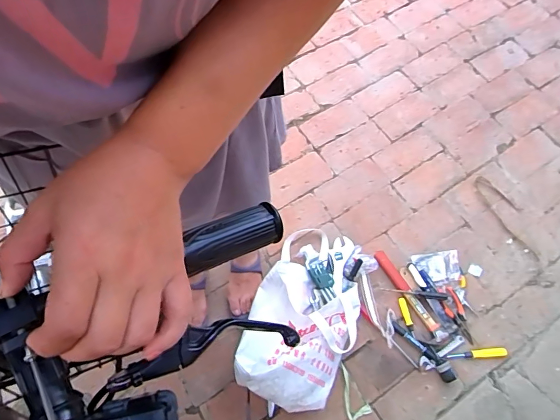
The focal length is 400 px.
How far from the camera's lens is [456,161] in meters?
1.409

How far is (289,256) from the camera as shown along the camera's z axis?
3.902ft

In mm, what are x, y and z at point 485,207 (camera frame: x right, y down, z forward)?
(682, -8, 1338)

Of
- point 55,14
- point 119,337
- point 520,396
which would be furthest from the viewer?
point 520,396

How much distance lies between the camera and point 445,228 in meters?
1.310

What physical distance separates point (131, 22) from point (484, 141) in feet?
5.075

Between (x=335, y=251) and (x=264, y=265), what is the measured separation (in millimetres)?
219

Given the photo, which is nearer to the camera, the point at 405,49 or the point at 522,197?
the point at 522,197

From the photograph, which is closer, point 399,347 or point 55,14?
point 55,14

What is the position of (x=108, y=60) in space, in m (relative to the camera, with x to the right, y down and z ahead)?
(-0.088, -0.077, 0.207)

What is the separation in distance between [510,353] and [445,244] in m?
0.347

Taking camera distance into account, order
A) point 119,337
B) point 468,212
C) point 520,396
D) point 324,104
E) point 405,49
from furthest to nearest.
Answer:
point 405,49 → point 324,104 → point 468,212 → point 520,396 → point 119,337

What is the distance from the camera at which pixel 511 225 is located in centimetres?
131.3

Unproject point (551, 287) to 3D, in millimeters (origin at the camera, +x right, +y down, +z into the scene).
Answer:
(823, 235, 1218)

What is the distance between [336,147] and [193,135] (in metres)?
1.218

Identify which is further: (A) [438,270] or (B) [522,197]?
(B) [522,197]

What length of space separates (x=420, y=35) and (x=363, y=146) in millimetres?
668

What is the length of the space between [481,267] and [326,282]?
0.495 meters

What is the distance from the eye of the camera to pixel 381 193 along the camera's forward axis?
1337mm

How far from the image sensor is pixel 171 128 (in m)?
0.245

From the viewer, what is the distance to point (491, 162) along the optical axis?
4.738ft

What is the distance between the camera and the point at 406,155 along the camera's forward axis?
56.72 inches

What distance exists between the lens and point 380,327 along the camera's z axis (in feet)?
3.718
